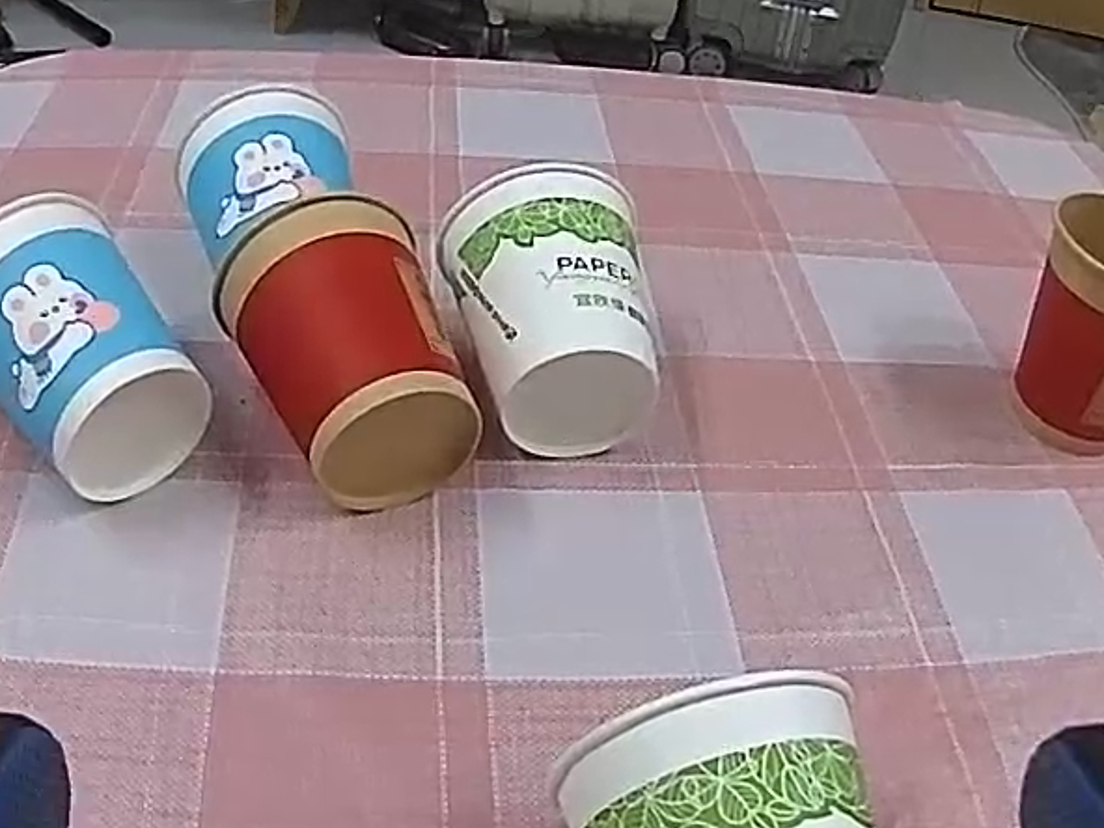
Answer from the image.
Query: Set the gripper width for the red cup seen at (329, 312): how wide is it, in cm? Tell me briefly.
Result: Something like 6.0 centimetres.
Query: Guess the length of the red cup seen at (329, 312). Use cm. Tell me briefly.
Result: 10.6 centimetres.
Query: How do the white-green cup seen at (722, 817) and the red cup seen at (329, 312) compare, which is closer to the camera? Answer in a sentence.
Result: The white-green cup is nearer.
